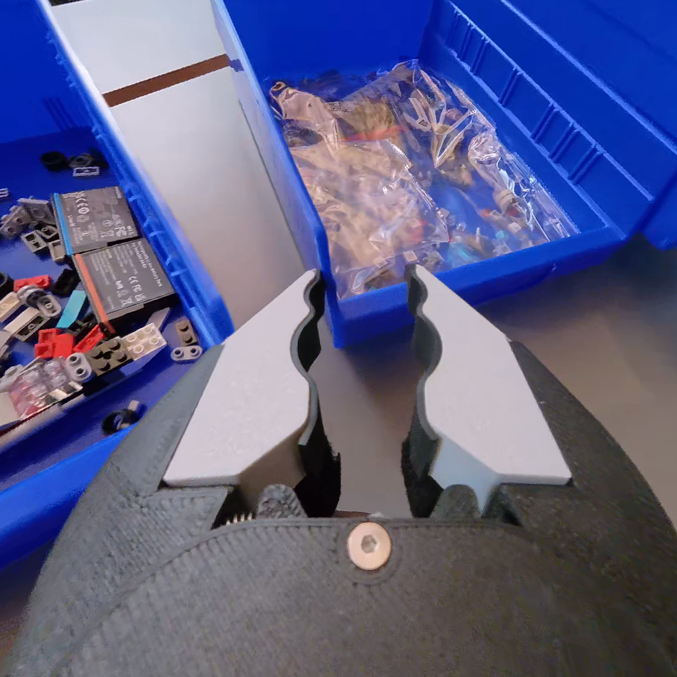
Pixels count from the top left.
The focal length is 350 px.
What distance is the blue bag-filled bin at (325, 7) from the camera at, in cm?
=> Approx. 27.9 cm
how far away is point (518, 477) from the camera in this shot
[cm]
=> Approx. 6.3 cm
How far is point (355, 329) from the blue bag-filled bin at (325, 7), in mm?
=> Approx. 299 mm
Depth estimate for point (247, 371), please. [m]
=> Approx. 0.088 m
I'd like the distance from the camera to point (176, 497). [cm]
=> Approx. 6.6 cm
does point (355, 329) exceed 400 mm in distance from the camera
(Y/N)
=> N
